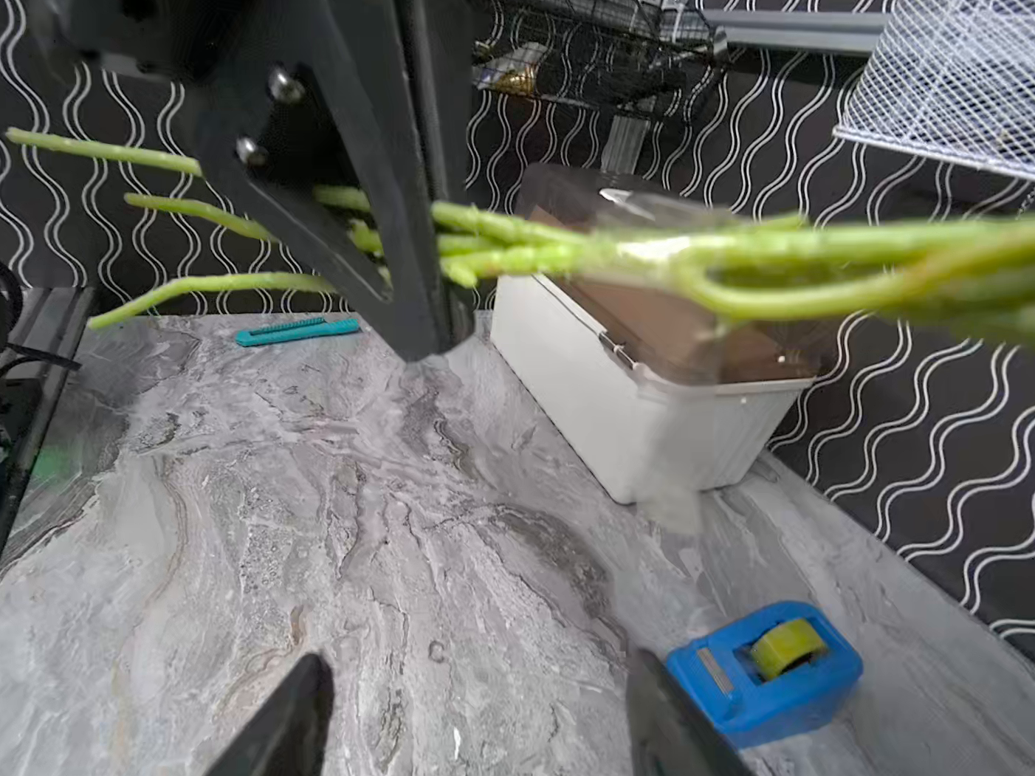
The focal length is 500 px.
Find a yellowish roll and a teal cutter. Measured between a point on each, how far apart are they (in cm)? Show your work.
Yellowish roll: at (789, 644), depth ≈ 30.4 cm
Teal cutter: at (311, 327), depth ≈ 61.3 cm
Offset in the image plane ≈ 45.7 cm
Depth offset = 61.3 - 30.4 = 30.9 cm
Total distance = √(offset in the image plane² + depth offset²) = √(45.7² + 30.9²) = 55.2 cm
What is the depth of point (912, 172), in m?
0.498
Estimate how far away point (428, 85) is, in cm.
11.8
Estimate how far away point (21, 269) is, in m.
0.566
